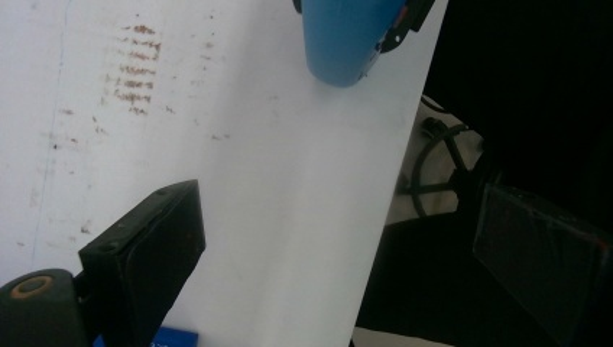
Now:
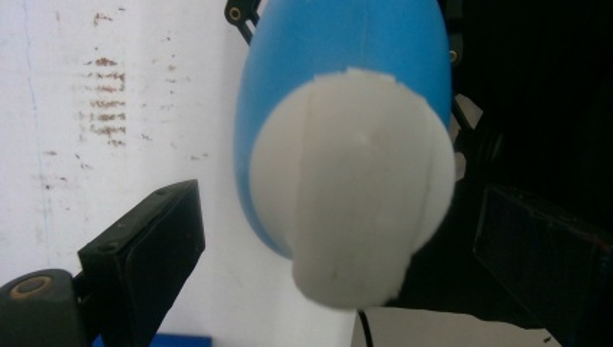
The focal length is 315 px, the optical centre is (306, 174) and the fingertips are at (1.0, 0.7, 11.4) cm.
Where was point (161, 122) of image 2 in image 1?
[188, 96]
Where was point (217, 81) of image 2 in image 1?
[252, 65]
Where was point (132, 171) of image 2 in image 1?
[148, 142]
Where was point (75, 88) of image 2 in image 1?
[108, 51]
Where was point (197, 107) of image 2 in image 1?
[227, 87]
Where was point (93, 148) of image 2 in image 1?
[113, 113]
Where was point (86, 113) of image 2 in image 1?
[113, 77]
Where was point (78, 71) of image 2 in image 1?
[114, 34]
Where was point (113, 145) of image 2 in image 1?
[134, 112]
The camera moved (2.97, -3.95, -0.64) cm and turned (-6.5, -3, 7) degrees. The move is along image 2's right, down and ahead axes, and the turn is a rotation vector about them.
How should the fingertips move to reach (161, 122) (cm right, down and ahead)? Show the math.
In image 1: (188, 96)
Lens distortion: small
With the camera's turn undone = (188, 96) rotated by (6.5, 3, -7) degrees = (192, 73)
Shift in y = 73 − 122 = -49 px
Pixels from centre = 73 − 174 = -101 px
Depth = (focal length × move down − pixels from centre × move ahead) ÷ shift = (315 × (-3.95) − (-101) × (-0.64)) ÷ (-49) = (-1244.25 − 64.64) ÷ (-49) = -1308.89 ÷ (-49) = 26.7 cm
Right of the camera ≈ -12.4 cm
Down from the camera ≈ -4.5 cm
From the fingertips = (right, down, depth) − fingertips = (-12.4, -4.5, 26.7) − (1.0, 0.7, 11.4) = (-13.4, -5.2, 15.3) cm
Between the fingers? no
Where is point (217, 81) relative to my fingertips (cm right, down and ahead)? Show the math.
In image 1: (252, 65)
Lens distortion: small
With the camera's turn undone = (252, 65) rotated by (6.5, 3, -7) degrees = (251, 31)
Shift in y = 31 − 81 = -50 px
Pixels from centre = 31 − 174 = -143 px
Depth = (focal length × move down − pixels from centre × move ahead) ÷ shift = (315 × (-3.95) − (-143) × (-0.64)) ÷ (-50) = (-1244.25 − 91.52) ÷ (-50) = -1335.77 ÷ (-50) = 26.7 cm
Right of the camera = (x − centre x) × depth ÷ focal length = (217 − 306) × 26.7 ÷ 315 = -7.5 cm
Down from the camera = (y − centre y) × depth ÷ focal length = (81 − 174) × 26.7 ÷ 315 = -7.9 cm
From the fingertips = (right, down, depth) − fingertips = (-7.5, -7.9, 26.7) − (1.0, 0.7, 11.4) = (-8.5, -8.6, 15.3) cm
Between the fingers? no
